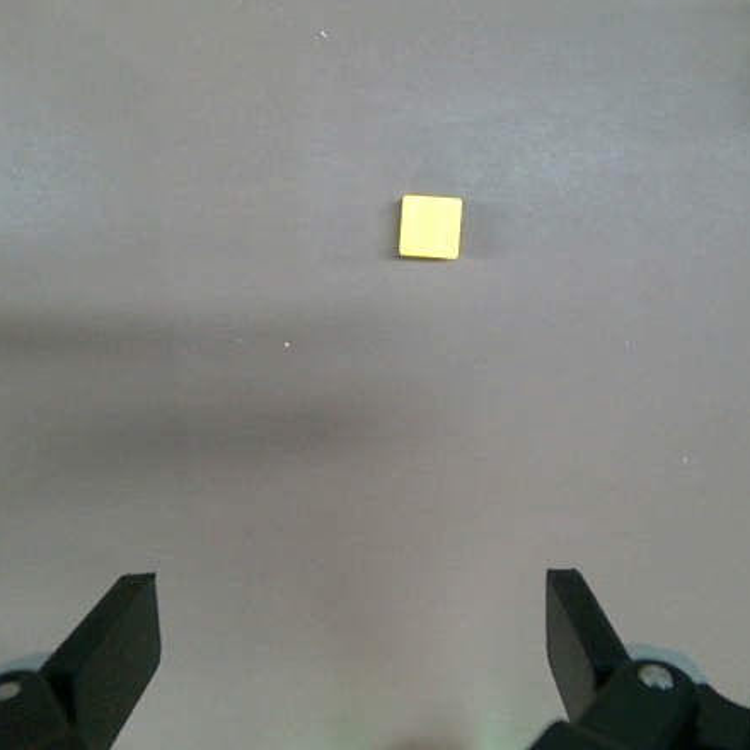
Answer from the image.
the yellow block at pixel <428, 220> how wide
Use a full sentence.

Edge to edge, the yellow block at pixel <428, 220> spans 0.049 m.

